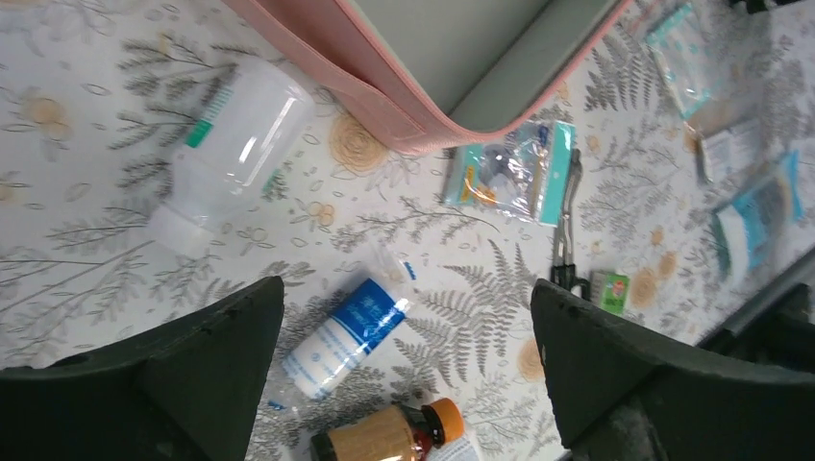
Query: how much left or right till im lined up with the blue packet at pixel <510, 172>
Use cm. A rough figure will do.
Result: Right 7 cm.
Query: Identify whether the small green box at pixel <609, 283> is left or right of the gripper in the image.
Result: Right.
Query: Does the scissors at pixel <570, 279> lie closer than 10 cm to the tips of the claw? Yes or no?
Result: No.
